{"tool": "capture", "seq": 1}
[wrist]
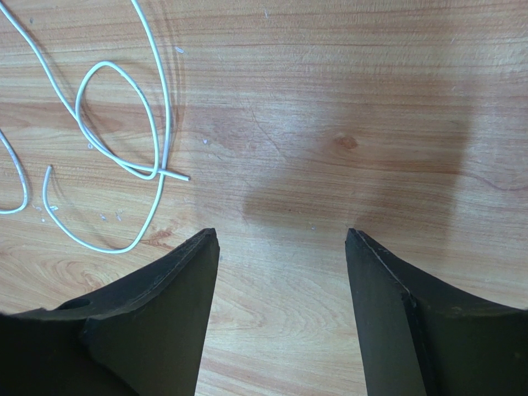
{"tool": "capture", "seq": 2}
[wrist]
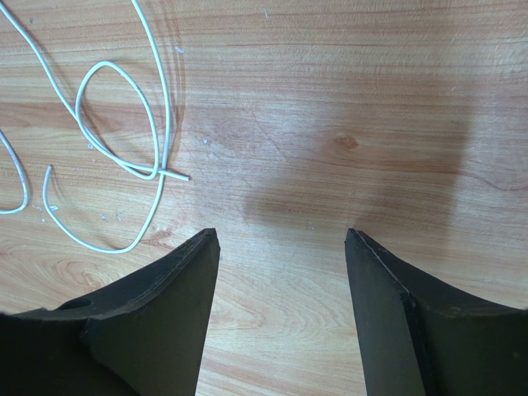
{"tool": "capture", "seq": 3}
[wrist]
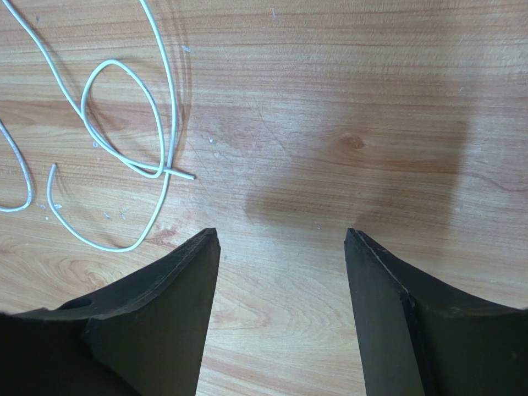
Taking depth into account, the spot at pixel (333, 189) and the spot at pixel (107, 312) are 10.5 cm apart.
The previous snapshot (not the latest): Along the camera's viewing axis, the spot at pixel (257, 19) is 13.8 cm out.
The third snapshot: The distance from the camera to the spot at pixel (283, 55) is 14.0 cm.
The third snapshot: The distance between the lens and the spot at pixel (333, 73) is 13.5 cm.
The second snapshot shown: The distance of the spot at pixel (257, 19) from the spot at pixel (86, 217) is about 14.5 cm.
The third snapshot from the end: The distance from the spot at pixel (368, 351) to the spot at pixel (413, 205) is 6.1 cm.
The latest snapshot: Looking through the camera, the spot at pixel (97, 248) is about 21.3 cm away.
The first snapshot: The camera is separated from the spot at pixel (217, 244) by 14.8 cm.
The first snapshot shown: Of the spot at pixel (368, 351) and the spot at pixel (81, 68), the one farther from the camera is the spot at pixel (81, 68).
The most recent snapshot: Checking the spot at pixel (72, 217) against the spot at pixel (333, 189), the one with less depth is the spot at pixel (333, 189).
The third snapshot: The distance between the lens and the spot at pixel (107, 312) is 6.5 cm.
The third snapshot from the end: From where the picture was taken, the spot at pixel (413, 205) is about 13.9 cm away.
